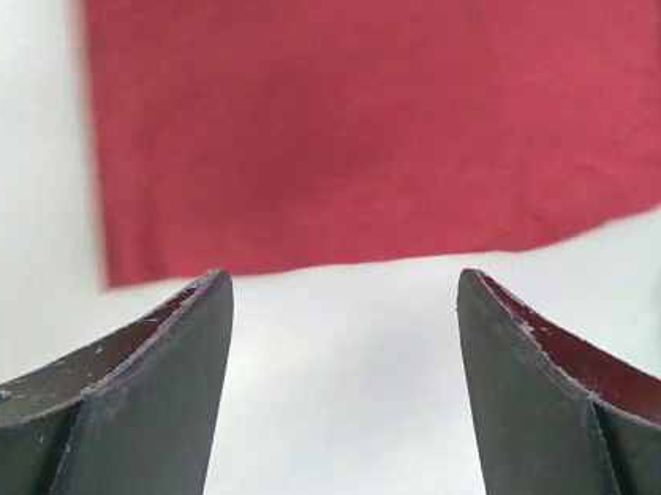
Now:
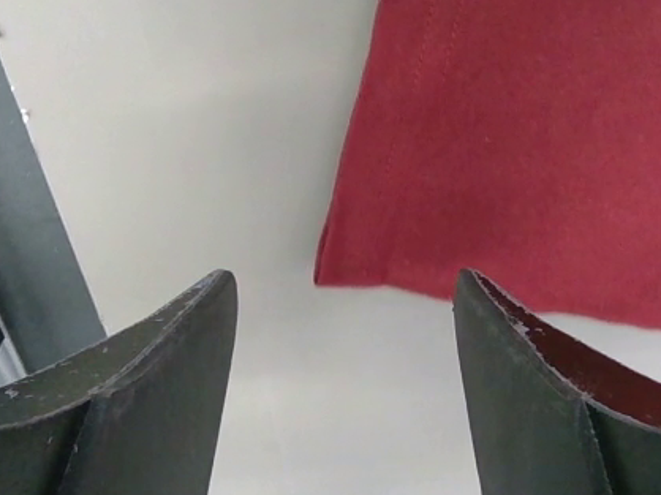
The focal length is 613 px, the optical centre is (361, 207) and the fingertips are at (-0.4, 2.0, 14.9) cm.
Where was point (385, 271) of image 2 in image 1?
[164, 267]
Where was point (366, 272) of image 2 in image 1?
[147, 270]
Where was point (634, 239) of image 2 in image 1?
[342, 196]
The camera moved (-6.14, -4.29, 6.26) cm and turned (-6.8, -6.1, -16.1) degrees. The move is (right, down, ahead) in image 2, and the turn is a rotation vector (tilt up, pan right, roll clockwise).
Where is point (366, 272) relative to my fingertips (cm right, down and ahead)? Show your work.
In image 1: (147, 270)
Lens distortion: small
Corrected for the turn = (147, 270) rotated by (6.8, 6.1, 16.1) degrees = (218, 146)
Disparity in x = 218 − 366 = -148 px
Pixels from centre = 218 − 361 = -143 px
Depth = (focal length × move right − pixels from centre × move ahead) / disparity = (613 × (-6.14) − (-143) × 6.26) / (-148) = (-3763.82 − (-895.18)) / (-148) = -2868.64 / (-148) = 19.4 cm
Right of the camera = (x − centre x) × depth / focal length = (366 − 361) × 19.4 / 613 = 0.2 cm
Down from the camera = (y − centre y) × depth / focal length = (272 − 207) × 19.4 / 613 = 2.1 cm
Offset = (right, down, depth) − fingertips = (0.2, 2.1, 19.4) − (-0.4, 2.0, 14.9) = (0.6, 0.1, 4.5) cm
Between the fingers? no
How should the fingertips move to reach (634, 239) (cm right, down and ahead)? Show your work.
In image 1: (342, 196)
Lens distortion: small
Corrected for the turn = (342, 196) rotated by (6.8, 6.1, 16.1) degrees = (421, 128)
Disparity in x = 421 − 634 = -213 px
Pixels from centre = 421 − 361 = 60 px
Depth = (focal length × move right − pixels from centre × move ahead) / disparity = (613 × (-6.14) − 60 × 6.26) / (-213) = (-3763.82 − 375.6) / (-213) = -4139.42 / (-213) = 19.4 cm
Right of the camera = (x − centre x) × depth / focal length = (634 − 361) × 19.4 / 613 = 8.6 cm
Down from the camera = (y − centre y) × depth / focal length = (239 − 207) × 19.4 / 613 = 1.0 cm
Offset = (right, down, depth) − fingertips = (8.6, 1.0, 19.4) − (-0.4, 2.0, 14.9) = (9.0, -1.0, 4.5) cm
Between the fingers? no
